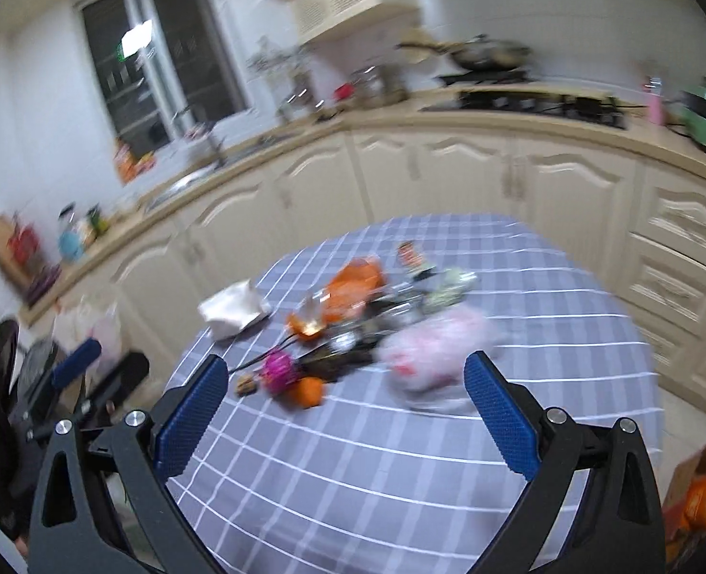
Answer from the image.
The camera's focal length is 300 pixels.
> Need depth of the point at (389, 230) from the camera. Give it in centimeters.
48.0 cm
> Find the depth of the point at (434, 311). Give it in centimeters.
30.8 cm
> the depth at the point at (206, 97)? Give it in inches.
53.1 in
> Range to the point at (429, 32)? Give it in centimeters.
107.0 cm
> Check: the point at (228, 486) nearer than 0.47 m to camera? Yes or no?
Yes
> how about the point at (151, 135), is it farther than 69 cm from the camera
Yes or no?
Yes
